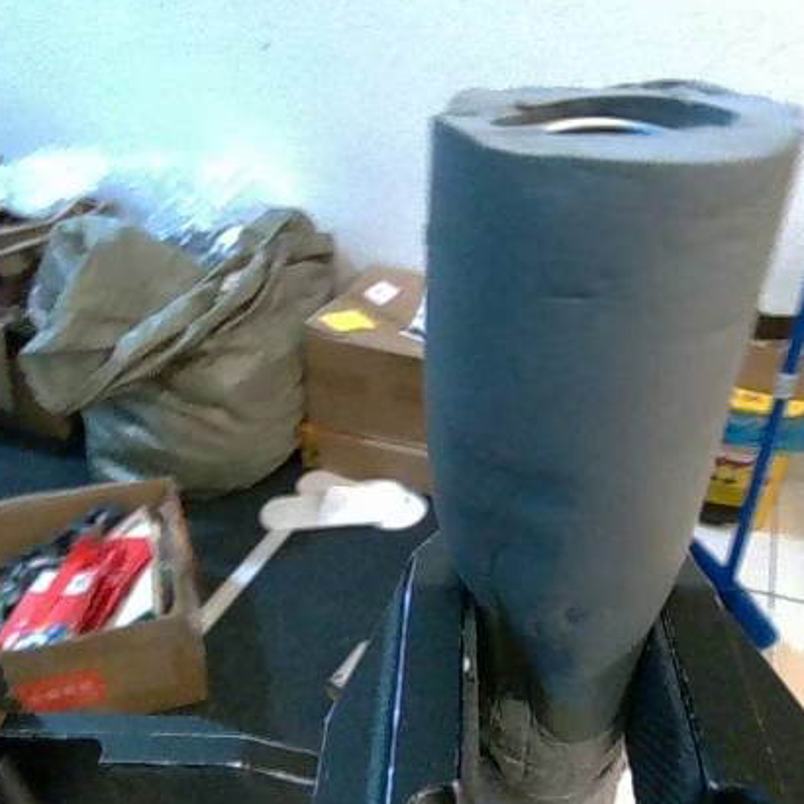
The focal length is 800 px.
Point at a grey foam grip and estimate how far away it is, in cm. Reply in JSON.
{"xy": [599, 257], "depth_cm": 5.5}
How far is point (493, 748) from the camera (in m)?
0.089
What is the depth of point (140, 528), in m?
1.192
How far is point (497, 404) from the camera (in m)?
0.061
